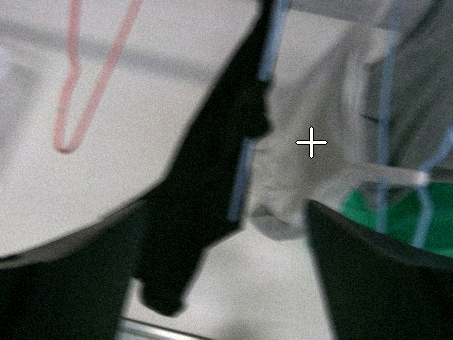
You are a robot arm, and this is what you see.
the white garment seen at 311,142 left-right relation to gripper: Right
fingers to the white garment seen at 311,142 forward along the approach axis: 10.6 inches
